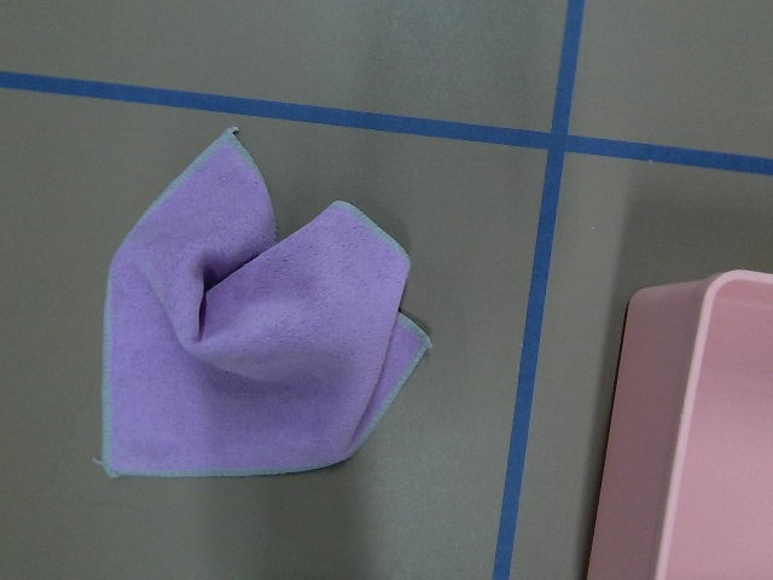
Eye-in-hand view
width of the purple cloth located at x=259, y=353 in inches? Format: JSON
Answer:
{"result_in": 7.2}
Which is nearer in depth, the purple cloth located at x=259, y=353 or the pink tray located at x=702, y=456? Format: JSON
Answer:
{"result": "purple cloth"}
